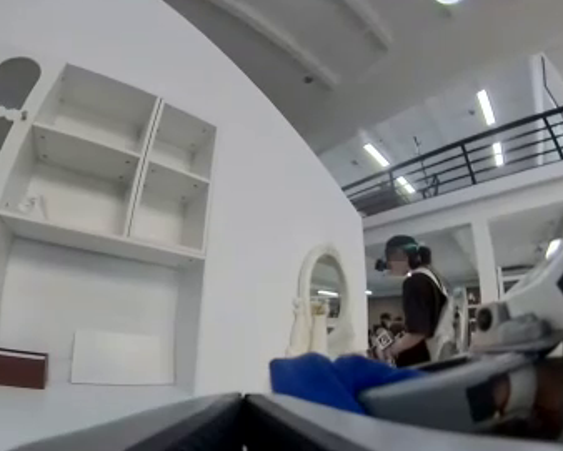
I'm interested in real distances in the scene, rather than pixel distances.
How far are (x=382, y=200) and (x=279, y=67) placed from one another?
3446 millimetres

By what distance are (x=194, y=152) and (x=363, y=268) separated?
5.897ft

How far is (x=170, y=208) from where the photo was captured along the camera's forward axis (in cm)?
109.8

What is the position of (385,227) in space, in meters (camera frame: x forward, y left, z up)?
(4.258, -1.783, 0.001)

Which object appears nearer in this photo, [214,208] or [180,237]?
[180,237]

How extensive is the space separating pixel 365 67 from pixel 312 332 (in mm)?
5588

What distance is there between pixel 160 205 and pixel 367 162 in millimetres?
5695

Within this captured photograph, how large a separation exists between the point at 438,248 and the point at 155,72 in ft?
17.419

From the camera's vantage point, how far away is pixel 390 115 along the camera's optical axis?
5133 millimetres

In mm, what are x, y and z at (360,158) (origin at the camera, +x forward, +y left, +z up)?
(6019, -1896, 1607)

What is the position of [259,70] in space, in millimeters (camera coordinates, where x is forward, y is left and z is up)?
(5026, 381, 3315)

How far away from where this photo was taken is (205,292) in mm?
855

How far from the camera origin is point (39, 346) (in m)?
0.547

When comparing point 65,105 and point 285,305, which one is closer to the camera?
point 65,105

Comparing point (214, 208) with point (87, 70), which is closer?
point (87, 70)

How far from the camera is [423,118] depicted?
5167 mm

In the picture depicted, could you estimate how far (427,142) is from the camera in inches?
203.95

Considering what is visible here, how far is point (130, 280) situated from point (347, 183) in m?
5.868

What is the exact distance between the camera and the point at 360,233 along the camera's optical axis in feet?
8.087

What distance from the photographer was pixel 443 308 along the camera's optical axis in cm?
112.3

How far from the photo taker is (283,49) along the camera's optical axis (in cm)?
466.3

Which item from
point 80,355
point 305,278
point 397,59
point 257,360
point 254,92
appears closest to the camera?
point 80,355

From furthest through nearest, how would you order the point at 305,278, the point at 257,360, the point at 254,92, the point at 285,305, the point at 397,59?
the point at 397,59 → the point at 254,92 → the point at 305,278 → the point at 285,305 → the point at 257,360
